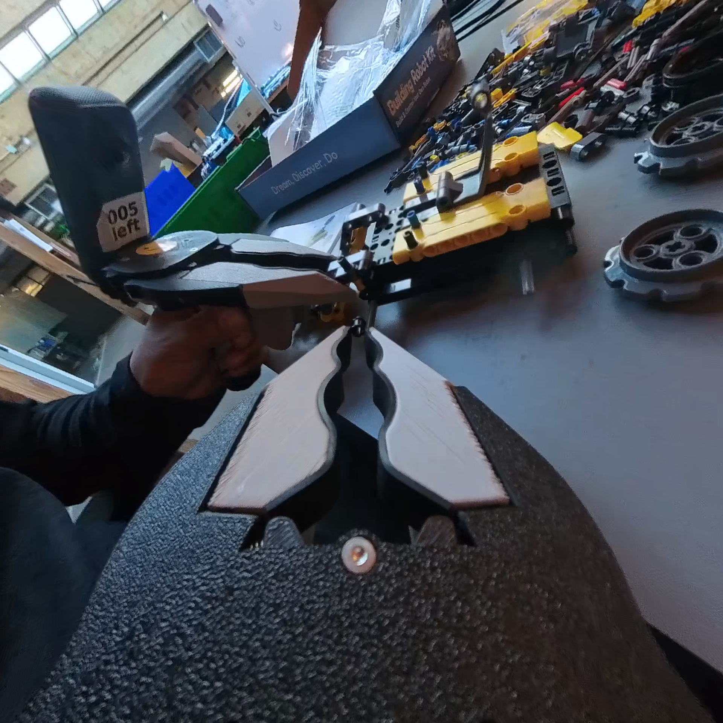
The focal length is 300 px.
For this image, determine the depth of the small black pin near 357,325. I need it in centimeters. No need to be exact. 15 centimeters
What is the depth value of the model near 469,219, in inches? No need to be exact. 6 inches
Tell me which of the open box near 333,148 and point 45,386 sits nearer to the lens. the open box near 333,148
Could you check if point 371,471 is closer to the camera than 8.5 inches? yes
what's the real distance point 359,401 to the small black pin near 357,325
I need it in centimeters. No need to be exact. 5 centimeters
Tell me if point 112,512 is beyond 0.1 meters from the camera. yes
